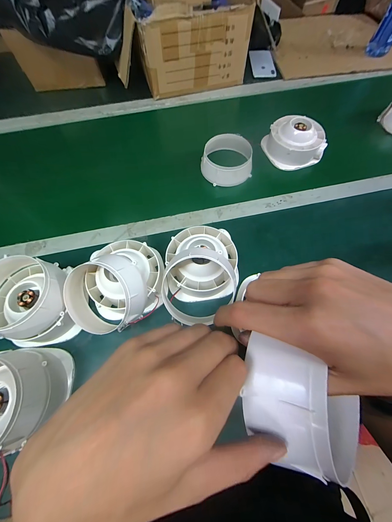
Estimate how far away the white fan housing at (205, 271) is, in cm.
39.2
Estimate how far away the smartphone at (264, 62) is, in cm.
70.1
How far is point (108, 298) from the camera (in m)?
0.31
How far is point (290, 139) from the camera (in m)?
0.50
